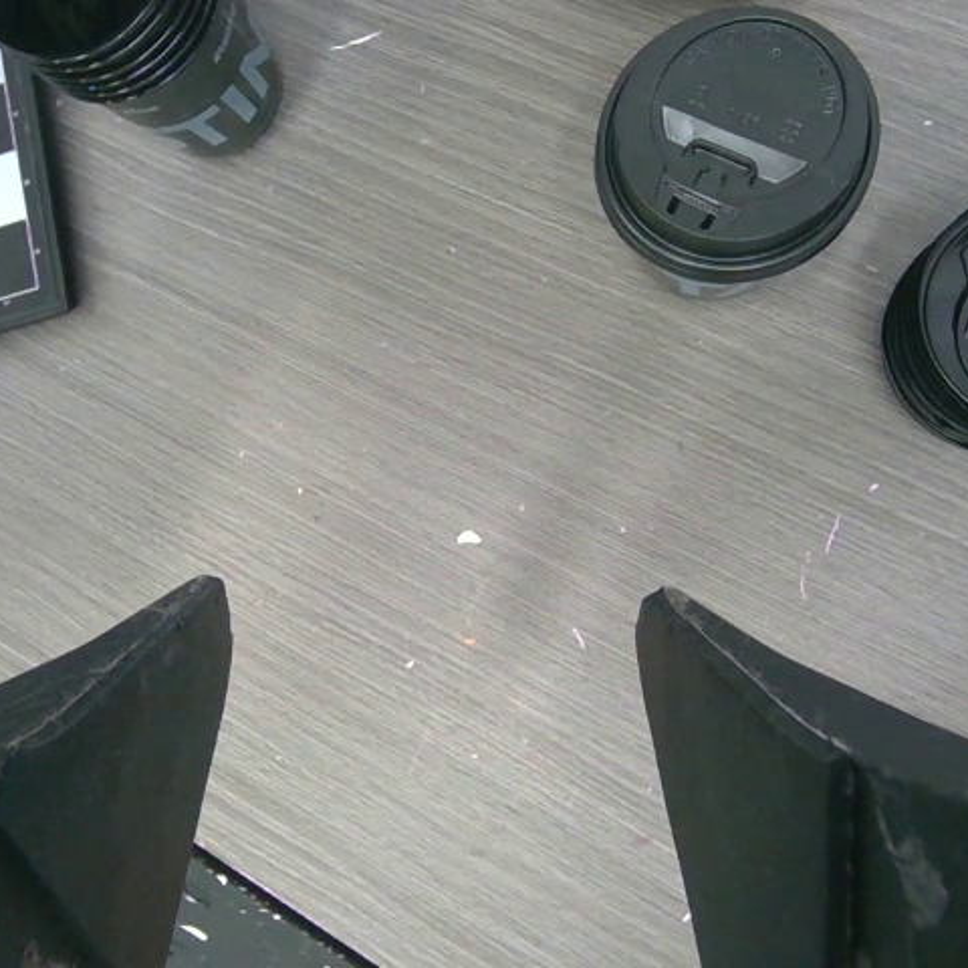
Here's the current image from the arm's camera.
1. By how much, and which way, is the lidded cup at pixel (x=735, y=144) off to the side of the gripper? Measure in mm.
95 millimeters to the right
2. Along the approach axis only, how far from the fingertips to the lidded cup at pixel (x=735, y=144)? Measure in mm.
181 millimeters
